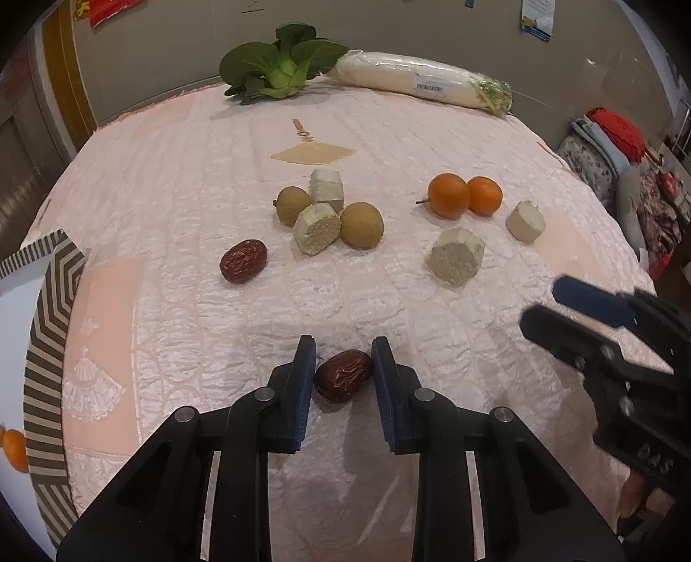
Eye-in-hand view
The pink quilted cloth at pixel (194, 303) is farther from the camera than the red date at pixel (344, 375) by 3.0 cm.
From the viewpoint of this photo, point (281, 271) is 15.1 cm away.
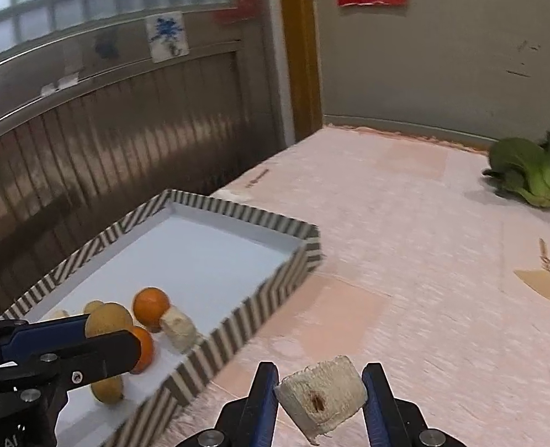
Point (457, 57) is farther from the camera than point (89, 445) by 41.4 cm.
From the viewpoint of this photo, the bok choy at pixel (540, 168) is 33.8 cm away.
